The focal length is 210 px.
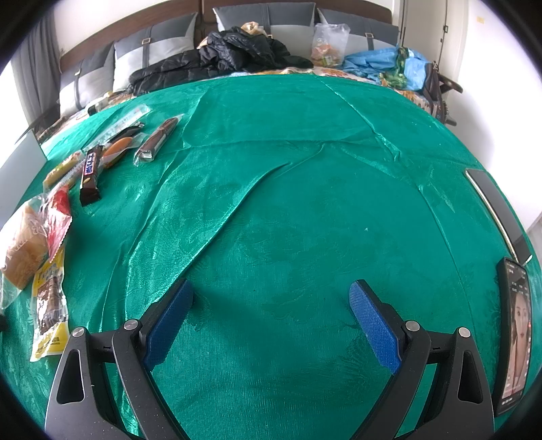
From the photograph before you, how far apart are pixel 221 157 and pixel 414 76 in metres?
1.221

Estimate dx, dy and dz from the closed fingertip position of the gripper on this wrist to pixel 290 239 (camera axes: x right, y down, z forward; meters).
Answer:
(0.013, -0.026, 0.004)

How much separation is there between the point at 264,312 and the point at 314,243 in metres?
0.054

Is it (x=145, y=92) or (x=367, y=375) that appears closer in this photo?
(x=367, y=375)

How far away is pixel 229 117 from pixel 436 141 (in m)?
0.317

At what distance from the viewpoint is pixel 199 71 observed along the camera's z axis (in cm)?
67.6

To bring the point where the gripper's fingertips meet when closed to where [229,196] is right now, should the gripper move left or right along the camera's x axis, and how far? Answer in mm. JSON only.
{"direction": "left", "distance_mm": 31}

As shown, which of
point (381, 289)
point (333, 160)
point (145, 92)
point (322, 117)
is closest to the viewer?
point (381, 289)

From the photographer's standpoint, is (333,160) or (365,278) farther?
(333,160)

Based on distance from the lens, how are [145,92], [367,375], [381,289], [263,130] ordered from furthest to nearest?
[145,92], [263,130], [381,289], [367,375]

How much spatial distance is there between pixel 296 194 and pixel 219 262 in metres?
0.076

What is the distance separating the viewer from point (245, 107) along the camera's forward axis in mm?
266

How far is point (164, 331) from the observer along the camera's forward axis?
71 mm

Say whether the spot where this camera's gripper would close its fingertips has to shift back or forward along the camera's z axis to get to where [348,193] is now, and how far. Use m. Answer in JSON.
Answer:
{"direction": "forward", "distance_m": 0.028}

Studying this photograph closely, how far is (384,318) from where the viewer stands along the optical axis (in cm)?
7.1

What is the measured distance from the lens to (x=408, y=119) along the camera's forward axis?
0.272 m

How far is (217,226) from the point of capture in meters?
0.140

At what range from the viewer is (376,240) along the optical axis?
0.429ft

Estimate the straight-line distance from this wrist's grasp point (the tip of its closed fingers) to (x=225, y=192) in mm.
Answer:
77

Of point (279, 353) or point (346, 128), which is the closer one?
point (279, 353)

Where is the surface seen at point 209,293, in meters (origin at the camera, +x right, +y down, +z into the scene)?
(-0.034, 0.040, 0.111)

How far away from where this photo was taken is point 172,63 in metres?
0.674

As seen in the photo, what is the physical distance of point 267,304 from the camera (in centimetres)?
10.8

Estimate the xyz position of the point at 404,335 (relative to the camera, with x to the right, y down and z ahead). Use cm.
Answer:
(5.2, 4.3, 6.0)

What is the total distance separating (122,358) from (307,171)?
176 mm

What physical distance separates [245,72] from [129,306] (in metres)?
0.881

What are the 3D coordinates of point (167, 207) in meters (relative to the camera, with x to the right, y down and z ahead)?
(-0.080, -0.012, 0.151)
